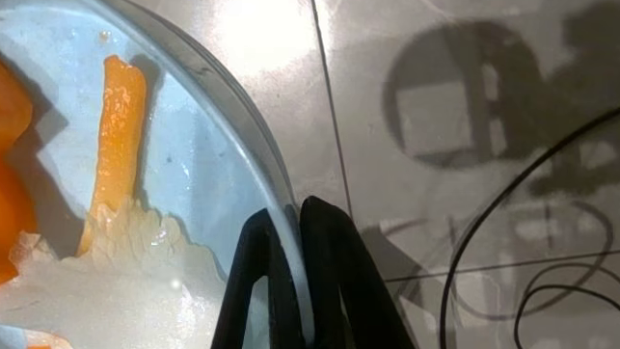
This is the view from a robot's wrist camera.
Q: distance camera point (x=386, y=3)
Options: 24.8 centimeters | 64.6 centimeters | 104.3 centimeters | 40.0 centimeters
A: 64.6 centimeters
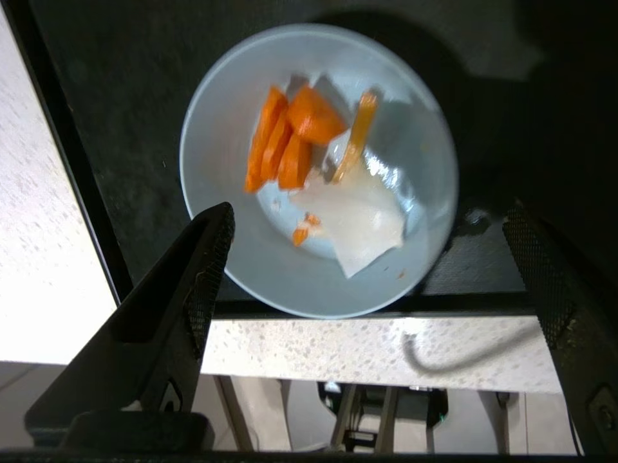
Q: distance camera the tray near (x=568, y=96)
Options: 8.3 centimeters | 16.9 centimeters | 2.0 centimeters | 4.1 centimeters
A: 16.9 centimeters
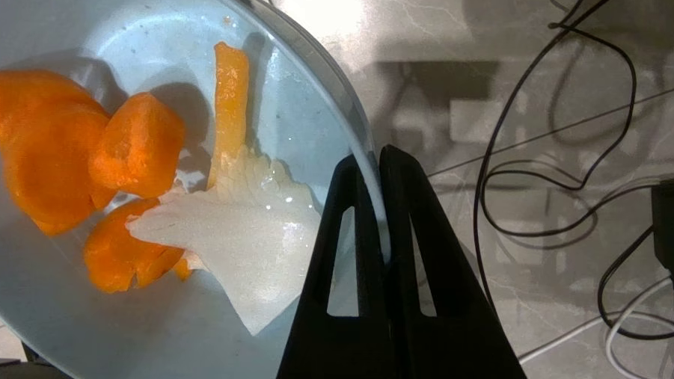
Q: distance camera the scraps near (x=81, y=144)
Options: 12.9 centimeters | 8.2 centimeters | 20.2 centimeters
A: 12.9 centimeters
